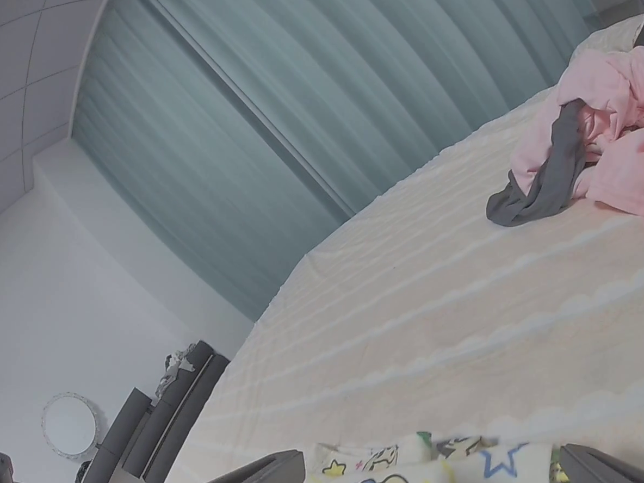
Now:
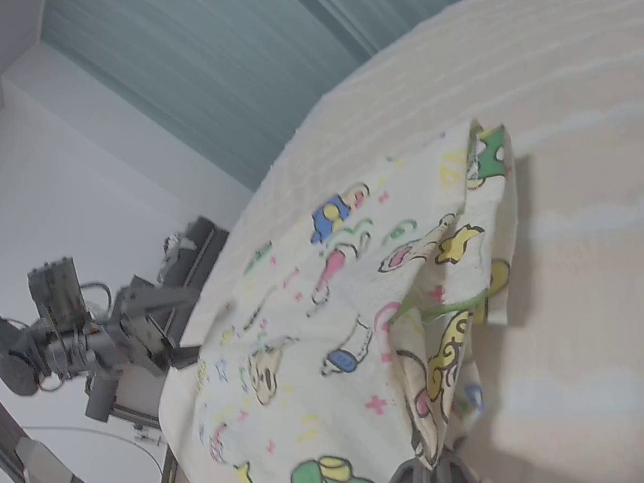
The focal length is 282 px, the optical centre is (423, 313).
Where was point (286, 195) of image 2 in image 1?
[247, 385]
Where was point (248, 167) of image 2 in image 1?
[249, 299]
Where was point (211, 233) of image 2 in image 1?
[210, 357]
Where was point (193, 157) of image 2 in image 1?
[199, 284]
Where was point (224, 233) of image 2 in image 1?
[222, 360]
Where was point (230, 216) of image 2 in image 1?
[229, 345]
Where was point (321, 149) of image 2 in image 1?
[275, 347]
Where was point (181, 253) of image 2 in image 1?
[180, 373]
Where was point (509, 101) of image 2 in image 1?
[338, 397]
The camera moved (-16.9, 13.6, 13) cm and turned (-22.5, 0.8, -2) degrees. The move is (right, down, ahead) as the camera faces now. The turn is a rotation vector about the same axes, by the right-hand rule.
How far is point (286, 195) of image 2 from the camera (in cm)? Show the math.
Match in image 1: (247, 385)
Lens distortion: too large to triangulate
Estimated depth ≈ 46.4 cm
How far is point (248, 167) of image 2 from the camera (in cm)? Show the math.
Match in image 1: (249, 299)
Lens distortion: too large to triangulate
Estimated depth ≈ 183.4 cm
